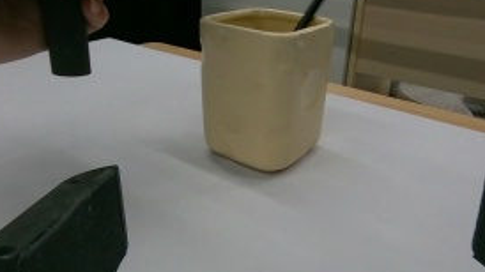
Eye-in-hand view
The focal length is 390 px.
Q: Determine whether the cup seen at (266, 62) is narrower than 5 cm. True or false?
A: False
Q: I'd like the distance from the camera to the cup seen at (266, 62).
A: 25.4 cm
